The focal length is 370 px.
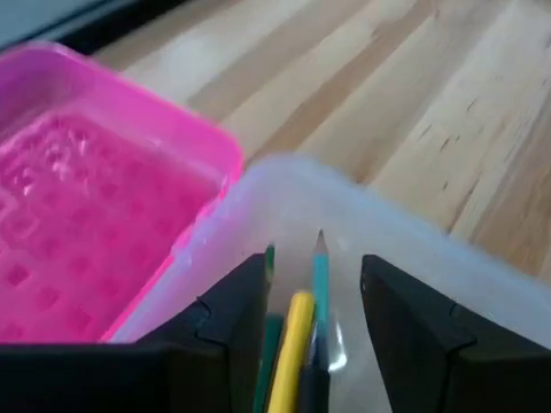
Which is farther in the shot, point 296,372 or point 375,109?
point 375,109

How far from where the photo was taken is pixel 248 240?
16.8 centimetres

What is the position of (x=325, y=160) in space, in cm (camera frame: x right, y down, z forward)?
(2.7, -2.5, 20.3)

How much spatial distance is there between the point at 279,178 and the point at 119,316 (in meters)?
0.09

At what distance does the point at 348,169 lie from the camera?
7.90 inches

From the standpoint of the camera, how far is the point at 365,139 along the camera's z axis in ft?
0.70

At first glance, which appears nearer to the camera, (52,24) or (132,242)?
(132,242)

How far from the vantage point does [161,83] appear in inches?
8.92

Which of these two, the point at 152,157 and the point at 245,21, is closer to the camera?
the point at 152,157

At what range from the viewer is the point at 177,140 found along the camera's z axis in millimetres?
186

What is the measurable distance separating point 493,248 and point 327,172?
0.298 feet

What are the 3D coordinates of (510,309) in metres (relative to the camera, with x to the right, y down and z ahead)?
(0.094, 0.041, 0.145)

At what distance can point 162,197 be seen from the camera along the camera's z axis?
0.593ft

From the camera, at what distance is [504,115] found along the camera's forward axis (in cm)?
23.5

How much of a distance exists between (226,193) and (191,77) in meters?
0.10

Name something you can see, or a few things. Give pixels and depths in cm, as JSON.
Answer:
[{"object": "yellow pencil", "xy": [292, 349], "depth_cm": 13.5}, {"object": "teal pencil", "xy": [320, 275], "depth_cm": 15.9}]

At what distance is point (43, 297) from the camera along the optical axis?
151 mm
